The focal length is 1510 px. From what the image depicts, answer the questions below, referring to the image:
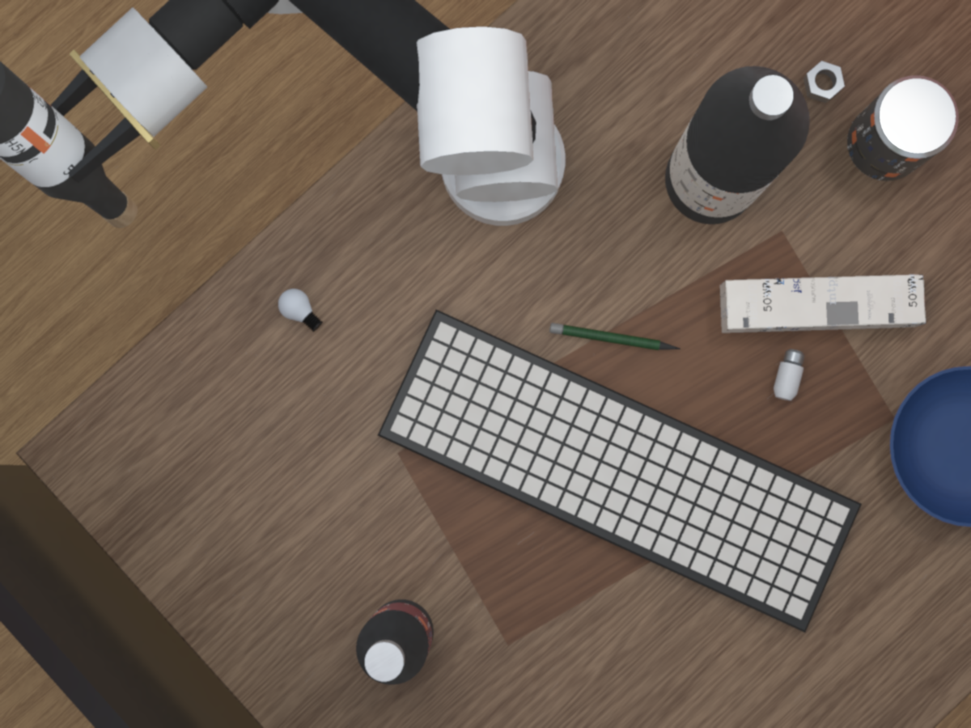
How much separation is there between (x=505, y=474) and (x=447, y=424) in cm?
7.1

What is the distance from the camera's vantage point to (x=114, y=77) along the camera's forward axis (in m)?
1.247

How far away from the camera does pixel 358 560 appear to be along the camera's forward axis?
140.1 cm

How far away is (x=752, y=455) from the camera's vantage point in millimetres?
1395

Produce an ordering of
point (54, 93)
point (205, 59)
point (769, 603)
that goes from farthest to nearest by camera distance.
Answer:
point (54, 93)
point (769, 603)
point (205, 59)

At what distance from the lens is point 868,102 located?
4.703 feet

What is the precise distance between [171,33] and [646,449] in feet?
1.834

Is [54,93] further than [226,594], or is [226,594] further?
[54,93]

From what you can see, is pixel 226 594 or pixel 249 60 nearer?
pixel 226 594

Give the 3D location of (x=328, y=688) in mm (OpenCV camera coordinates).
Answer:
(-145, 300, 1392)

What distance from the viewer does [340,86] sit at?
231.0 centimetres

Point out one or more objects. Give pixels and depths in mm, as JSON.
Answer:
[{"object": "bottle", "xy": [53, 152], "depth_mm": 1234}, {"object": "bulb", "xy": [298, 308], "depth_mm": 1393}]

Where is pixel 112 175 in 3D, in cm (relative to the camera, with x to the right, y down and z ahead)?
(-56.9, -28.9, 230.0)

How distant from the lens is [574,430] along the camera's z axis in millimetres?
1393

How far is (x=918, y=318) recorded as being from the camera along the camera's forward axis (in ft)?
4.527

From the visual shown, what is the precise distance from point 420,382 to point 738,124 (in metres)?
0.403

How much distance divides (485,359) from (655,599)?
0.898ft

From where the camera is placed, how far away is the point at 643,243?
1.424 meters
